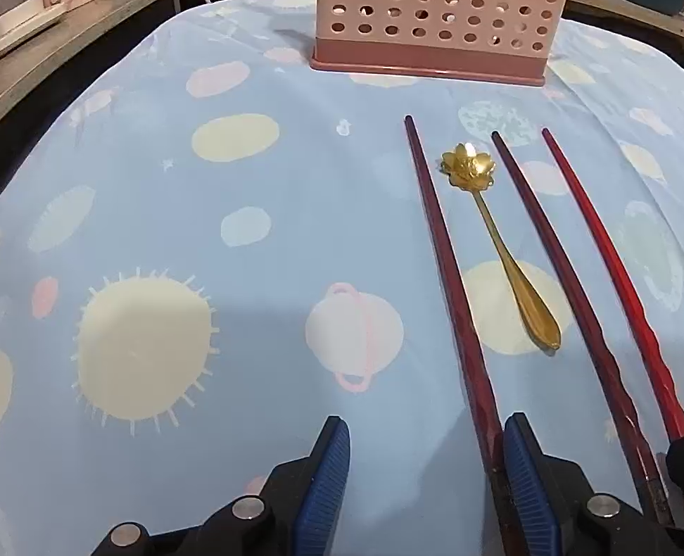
**Between the point at (462, 423) and the point at (103, 384), how far is it in centimetres? A rough figure will do.**
13

**How far do you reckon the point at (296, 334) is from the point at (268, 417) in centimetres? A rough figure will do.**
3

**Estimate the distance that separates the point at (117, 376) and the point at (462, 108). Report lengths in centimetres. A rough figure will do.**
24

